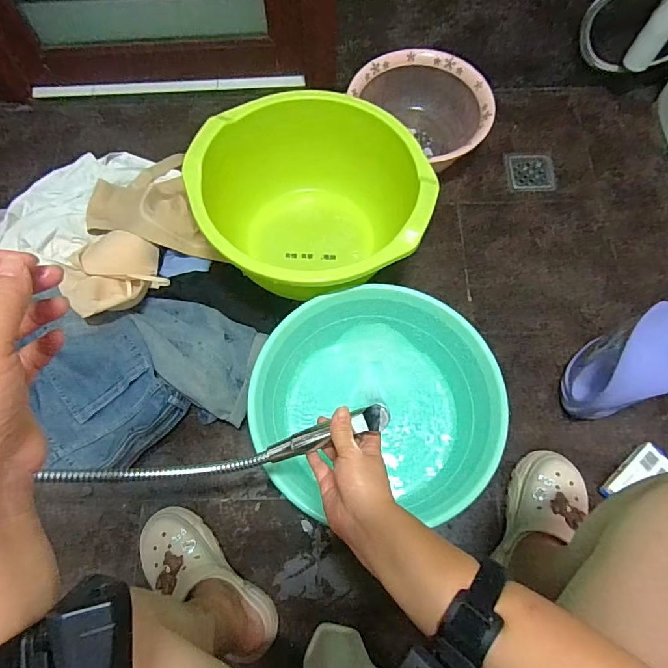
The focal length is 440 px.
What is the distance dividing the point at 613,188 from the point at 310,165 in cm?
65.9

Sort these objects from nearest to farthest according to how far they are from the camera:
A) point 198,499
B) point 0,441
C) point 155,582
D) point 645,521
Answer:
point 0,441
point 645,521
point 155,582
point 198,499

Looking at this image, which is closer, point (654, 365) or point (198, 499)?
point (654, 365)

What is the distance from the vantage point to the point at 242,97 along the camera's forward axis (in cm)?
106.3

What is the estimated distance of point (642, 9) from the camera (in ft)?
2.951

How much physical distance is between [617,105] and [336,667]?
1.244 meters

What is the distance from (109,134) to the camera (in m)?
1.027

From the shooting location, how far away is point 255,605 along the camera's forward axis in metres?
0.624

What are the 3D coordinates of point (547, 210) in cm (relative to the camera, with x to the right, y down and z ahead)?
(45.1, -26.0, 97.1)

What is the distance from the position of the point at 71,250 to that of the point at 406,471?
30.05 inches

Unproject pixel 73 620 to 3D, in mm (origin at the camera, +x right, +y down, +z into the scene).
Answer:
(-123, 135, 194)

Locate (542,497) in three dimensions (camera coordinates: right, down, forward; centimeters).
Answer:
(32.1, 25.5, 68.7)

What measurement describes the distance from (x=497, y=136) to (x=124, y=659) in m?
1.117

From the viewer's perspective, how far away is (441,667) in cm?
32.0

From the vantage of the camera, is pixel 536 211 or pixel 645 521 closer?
pixel 645 521

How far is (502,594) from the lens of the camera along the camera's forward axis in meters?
0.333

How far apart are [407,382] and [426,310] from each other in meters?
0.147

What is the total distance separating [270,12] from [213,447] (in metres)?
0.878

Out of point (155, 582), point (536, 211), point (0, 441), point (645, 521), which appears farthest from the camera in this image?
point (536, 211)

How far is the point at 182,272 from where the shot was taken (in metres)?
0.886

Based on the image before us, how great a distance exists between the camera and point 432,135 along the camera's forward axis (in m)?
1.026

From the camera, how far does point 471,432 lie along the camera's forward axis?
704mm

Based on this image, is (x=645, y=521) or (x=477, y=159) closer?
(x=645, y=521)
